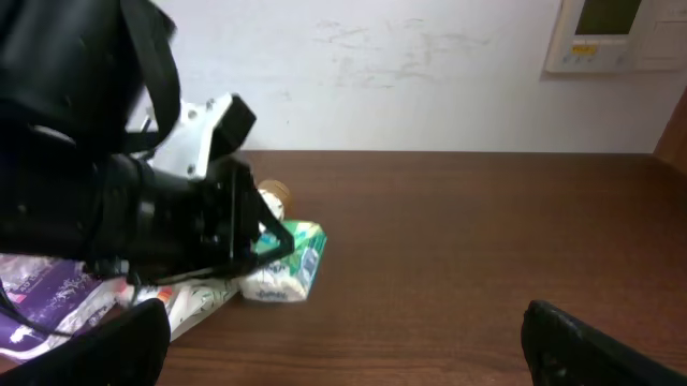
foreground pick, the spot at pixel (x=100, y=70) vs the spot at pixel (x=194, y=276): The spot at pixel (x=100, y=70).
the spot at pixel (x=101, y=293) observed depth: 29.0 centimeters.
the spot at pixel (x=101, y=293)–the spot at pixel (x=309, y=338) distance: 17.9 centimeters.
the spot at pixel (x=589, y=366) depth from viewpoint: 6.8 centimeters.
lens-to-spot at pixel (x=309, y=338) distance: 28.7 centimeters.
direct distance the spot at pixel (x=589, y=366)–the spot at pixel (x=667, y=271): 41.3 centimeters.
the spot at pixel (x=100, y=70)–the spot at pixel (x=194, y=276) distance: 11.9 centimeters.
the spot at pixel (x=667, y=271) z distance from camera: 35.8 centimeters.
